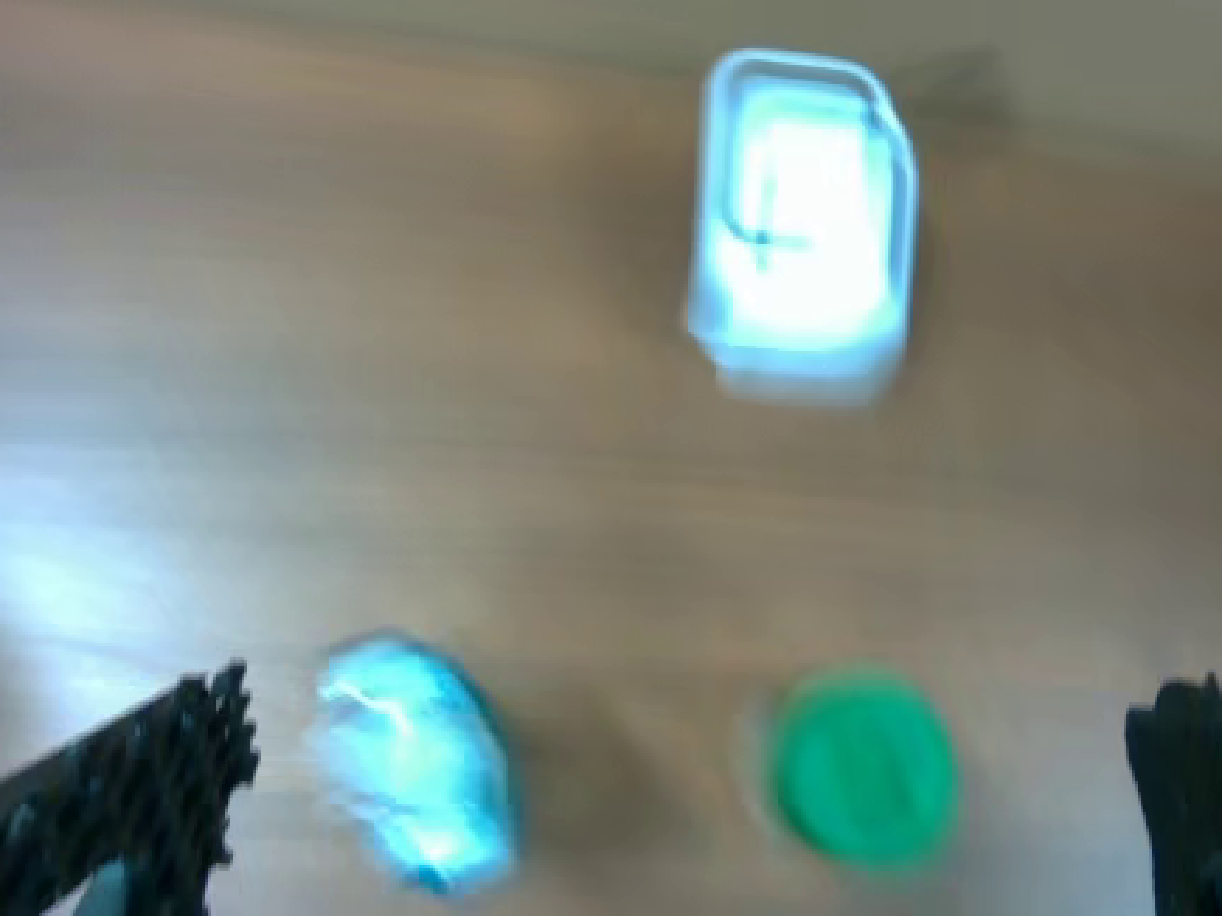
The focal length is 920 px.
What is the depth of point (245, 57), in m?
0.496
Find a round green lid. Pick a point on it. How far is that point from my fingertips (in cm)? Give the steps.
Where the fingertips would meet: at (682, 736), depth ≈ 9.5 cm
Round green lid: at (861, 743), depth ≈ 32.8 cm
Forward = object depth - fingertip depth = 32.8 - 9.5 = 23.3 cm
Right of the fingertips ≈ 6.2 cm
Down from the fingertips ≈ 8.5 cm
Total distance = √(forward² + right² + down²) = √(23.3² + 6.2² + 8.5²) = 25.6 cm
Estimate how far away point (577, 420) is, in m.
0.448
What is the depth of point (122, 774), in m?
0.078
